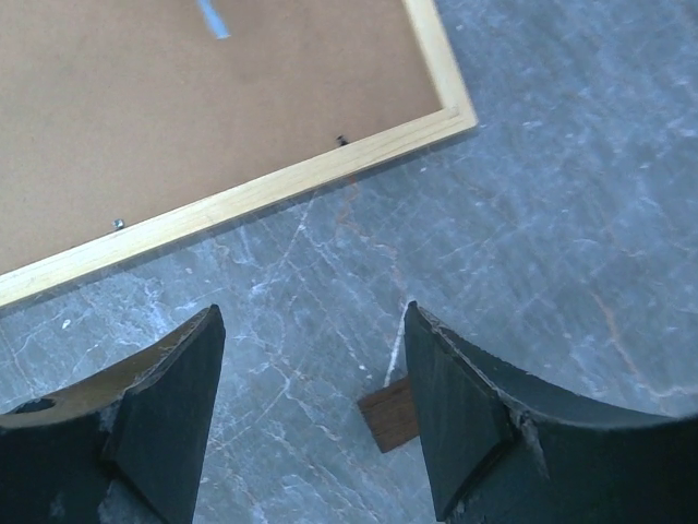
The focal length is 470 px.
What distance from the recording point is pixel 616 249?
0.993 feet

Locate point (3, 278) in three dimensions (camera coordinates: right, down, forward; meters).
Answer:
(-0.186, 0.009, 0.240)

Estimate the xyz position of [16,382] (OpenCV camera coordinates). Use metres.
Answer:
(-0.186, 0.068, 0.250)

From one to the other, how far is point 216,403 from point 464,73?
0.797 feet

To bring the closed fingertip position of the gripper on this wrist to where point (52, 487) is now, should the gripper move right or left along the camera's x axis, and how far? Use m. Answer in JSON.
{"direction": "left", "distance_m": 0.024}

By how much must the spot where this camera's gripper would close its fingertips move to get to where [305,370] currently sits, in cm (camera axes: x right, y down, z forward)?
(-1.4, 4.6, 12.6)

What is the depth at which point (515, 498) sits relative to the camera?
69 millimetres

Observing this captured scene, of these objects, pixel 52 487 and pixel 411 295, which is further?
pixel 411 295

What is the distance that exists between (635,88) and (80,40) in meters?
0.328

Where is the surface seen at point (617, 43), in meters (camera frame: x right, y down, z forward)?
(0.165, -0.135, 0.301)

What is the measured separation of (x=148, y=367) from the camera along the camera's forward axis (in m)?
0.091

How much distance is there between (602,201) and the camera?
0.301 meters

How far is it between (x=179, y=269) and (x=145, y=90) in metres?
0.100

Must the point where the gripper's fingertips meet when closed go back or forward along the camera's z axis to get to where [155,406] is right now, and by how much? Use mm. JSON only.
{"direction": "back", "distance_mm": 65}

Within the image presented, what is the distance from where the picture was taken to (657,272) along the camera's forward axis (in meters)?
0.308

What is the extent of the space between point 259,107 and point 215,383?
17.5 centimetres

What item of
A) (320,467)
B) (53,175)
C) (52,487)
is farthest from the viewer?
(320,467)

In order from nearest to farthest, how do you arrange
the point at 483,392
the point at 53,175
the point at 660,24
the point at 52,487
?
1. the point at 52,487
2. the point at 483,392
3. the point at 53,175
4. the point at 660,24

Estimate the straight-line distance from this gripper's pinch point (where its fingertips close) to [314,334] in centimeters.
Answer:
12.9

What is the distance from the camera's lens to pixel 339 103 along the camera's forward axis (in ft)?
0.877

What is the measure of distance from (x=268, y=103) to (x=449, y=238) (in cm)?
13.1

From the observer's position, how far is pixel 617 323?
0.304 metres

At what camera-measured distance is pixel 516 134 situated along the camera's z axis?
0.958 feet

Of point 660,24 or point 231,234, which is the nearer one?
point 231,234

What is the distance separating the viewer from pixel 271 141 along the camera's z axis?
26.2 centimetres

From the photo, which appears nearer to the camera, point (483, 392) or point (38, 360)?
point (483, 392)

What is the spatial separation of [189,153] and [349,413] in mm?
175
